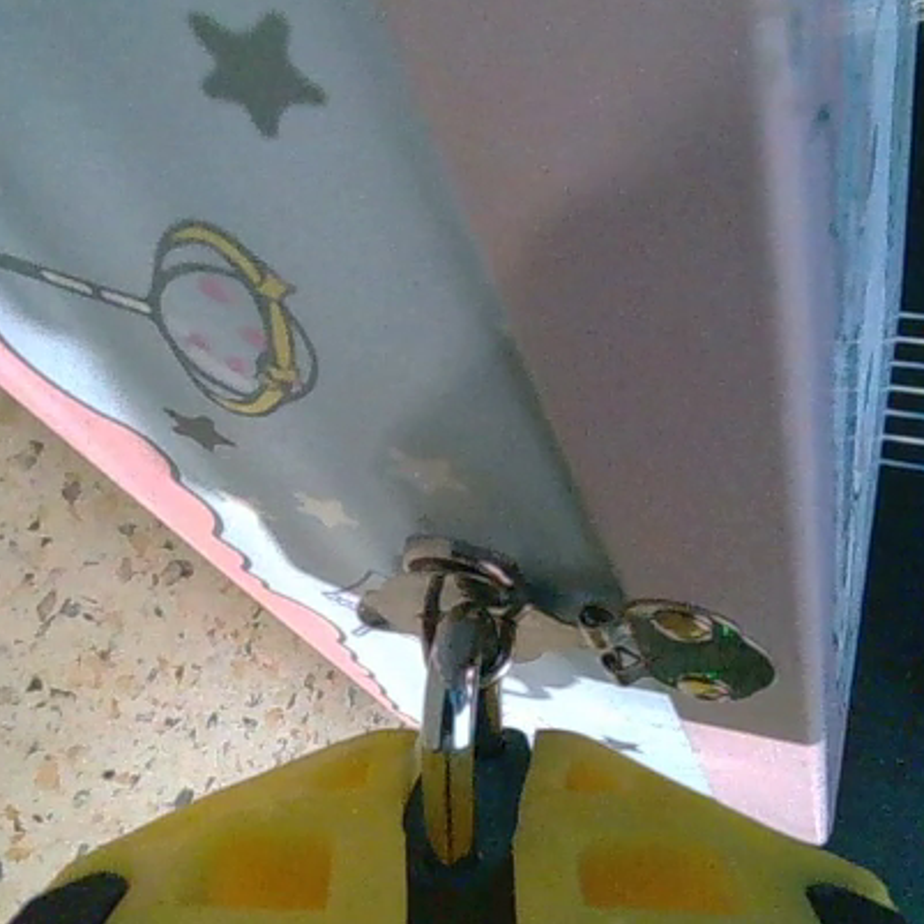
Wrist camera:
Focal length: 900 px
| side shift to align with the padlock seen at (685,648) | right 0.019m |
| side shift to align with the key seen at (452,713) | left 0.001m |
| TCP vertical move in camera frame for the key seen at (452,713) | up |
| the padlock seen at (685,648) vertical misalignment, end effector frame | up 0.022m |
